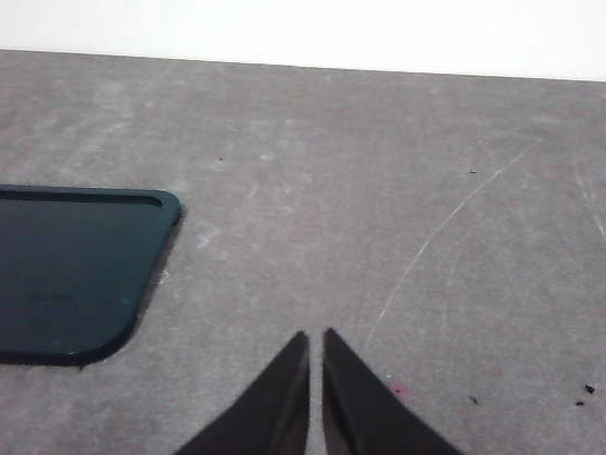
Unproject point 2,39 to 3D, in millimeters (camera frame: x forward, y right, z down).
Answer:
(685, -397, -250)

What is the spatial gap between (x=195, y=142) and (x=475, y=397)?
33.7 centimetres

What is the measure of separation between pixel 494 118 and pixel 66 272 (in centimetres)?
46.0

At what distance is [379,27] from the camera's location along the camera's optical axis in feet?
2.150

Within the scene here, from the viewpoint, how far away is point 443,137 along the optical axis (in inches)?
20.30

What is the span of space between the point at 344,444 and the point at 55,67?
0.673 metres

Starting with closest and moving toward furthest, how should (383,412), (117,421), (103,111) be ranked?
(383,412) → (117,421) → (103,111)

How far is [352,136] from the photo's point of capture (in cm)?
50.9

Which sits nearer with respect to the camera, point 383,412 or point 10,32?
point 383,412

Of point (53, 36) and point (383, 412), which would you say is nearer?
point (383, 412)

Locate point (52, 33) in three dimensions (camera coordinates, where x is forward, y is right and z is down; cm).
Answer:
(67.8, -32.8, -25.5)

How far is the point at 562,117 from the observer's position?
0.576 metres

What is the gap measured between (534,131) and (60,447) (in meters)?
0.509

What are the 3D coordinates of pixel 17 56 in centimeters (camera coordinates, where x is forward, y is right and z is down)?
(66.9, -36.9, -22.2)

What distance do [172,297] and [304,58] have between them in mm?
468

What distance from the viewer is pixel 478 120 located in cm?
55.9

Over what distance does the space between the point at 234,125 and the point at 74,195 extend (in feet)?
0.606

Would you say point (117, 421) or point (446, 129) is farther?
point (446, 129)

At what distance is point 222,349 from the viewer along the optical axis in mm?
272

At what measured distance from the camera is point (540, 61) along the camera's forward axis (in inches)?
26.34

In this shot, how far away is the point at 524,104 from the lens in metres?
0.603

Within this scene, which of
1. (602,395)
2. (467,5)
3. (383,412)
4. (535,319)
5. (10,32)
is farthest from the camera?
(10,32)

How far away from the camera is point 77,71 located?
2.062 ft
